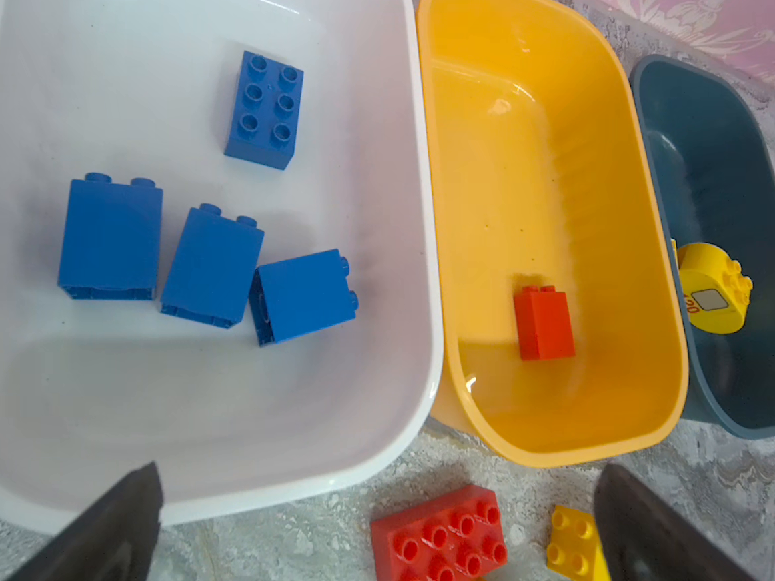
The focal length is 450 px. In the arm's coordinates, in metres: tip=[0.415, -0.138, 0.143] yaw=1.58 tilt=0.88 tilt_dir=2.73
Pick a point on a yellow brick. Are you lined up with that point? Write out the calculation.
Yellow brick: pixel (576, 559)
Going straight down, the gripper lands at: (260, 444)
Gap right in the image ≈ 0.172 m
Gap up in the image ≈ -0.062 m
Image right, in the arm's axes = (cos(yaw), sin(yaw)) = (cos(1.58), sin(1.58)) = (-0.009, 1.000)
Image up, in the arm's axes = (-sin(yaw), cos(yaw)) = (-1.000, -0.009)
Move = gap right × image right + gap up × image up = 0.172 × (-0.009, 1.000) + (-0.062) × (-1.000, -0.009) = (0.060, 0.173) m
Target = tip + move = (0.415, -0.138) + (0.060, 0.173) = (0.475, 0.035) m
Length of the move = √(0.060² + 0.173²) = 0.183 m
Lined up (within 0.02 m)? 0.183 ≥ 0.02, so no
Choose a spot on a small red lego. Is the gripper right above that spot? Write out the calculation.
Small red lego: pixel (545, 334)
Going straight down, the gripper lands at: (260, 444)
Gap right in the image ≈ 0.170 m
Gap up in the image ≈ 0.048 m
Image right, in the arm's axes = (cos(yaw), sin(yaw)) = (cos(1.58), sin(1.58)) = (-0.009, 1.000)
Image up, in the arm's axes = (-sin(yaw), cos(yaw)) = (-1.000, -0.009)
Move = gap right × image right + gap up × image up = 0.170 × (-0.009, 1.000) + 0.048 × (-1.000, -0.009) = (-0.050, 0.170) m
Target = tip + move = (0.415, -0.138) + (-0.050, 0.170) = (0.365, 0.032) m
Length of the move = √((-0.050)² + 0.170²) = 0.177 m
Lined up (within 0.02 m)? 0.177 ≥ 0.02, so no
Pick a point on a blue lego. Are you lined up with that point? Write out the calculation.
Blue lego: pixel (109, 262)
Going straight down, the gripper lands at: (260, 444)
Gap right in the image ≈ -0.062 m
Gap up in the image ≈ 0.062 m
Image right, in the arm's axes = (cos(yaw), sin(yaw)) = (cos(1.58), sin(1.58)) = (-0.009, 1.000)
Image up, in the arm's axes = (-sin(yaw), cos(yaw)) = (-1.000, -0.009)
Move = gap right × image right + gap up × image up = -0.062 × (-0.009, 1.000) + 0.062 × (-1.000, -0.009) = (-0.061, -0.063) m
Target = tip + move = (0.415, -0.138) + (-0.061, -0.063) = (0.354, -0.201) m
Length of the move = √((-0.061)² + (-0.063)²) = 0.088 m
Lined up (within 0.02 m)? 0.088 ≥ 0.02, so no
